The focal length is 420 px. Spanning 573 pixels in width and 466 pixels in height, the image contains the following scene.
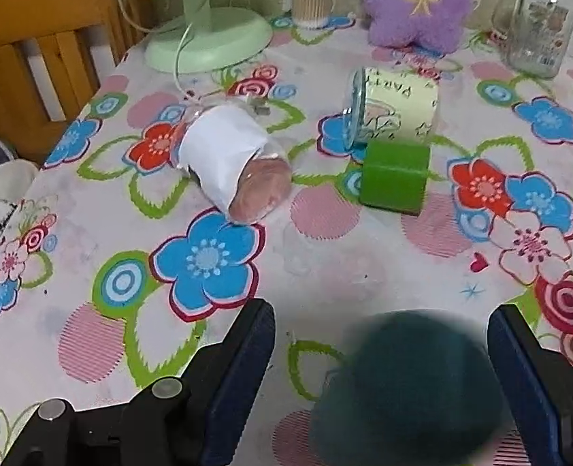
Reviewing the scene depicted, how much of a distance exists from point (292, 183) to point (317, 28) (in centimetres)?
31.1

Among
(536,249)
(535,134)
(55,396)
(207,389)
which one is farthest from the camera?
(535,134)

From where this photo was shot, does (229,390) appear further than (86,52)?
No

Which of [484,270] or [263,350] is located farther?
[484,270]

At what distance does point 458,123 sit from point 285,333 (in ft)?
0.883

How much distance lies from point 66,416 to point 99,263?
0.817 feet

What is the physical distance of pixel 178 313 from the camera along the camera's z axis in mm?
275

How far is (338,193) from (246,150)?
89 millimetres

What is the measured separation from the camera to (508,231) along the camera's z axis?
0.290 meters

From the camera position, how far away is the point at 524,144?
354 mm

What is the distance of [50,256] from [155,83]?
9.90 inches

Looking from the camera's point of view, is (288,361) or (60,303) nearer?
(288,361)

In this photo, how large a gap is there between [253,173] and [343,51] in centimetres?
28.9

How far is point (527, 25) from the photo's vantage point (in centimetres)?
39.1

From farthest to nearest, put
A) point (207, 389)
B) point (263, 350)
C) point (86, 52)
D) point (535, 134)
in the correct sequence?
point (86, 52), point (535, 134), point (263, 350), point (207, 389)

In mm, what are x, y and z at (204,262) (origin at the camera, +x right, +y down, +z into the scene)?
(-60, 22, 300)

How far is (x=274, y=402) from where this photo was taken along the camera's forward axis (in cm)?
23.2

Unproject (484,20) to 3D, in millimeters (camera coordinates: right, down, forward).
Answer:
(286, -321, 518)

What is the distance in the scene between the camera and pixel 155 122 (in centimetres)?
41.4

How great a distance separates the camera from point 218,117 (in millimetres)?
295

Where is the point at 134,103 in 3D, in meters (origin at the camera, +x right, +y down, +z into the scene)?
(-0.179, -0.141, 0.441)

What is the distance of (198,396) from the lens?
8.4cm

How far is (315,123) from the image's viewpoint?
0.392m
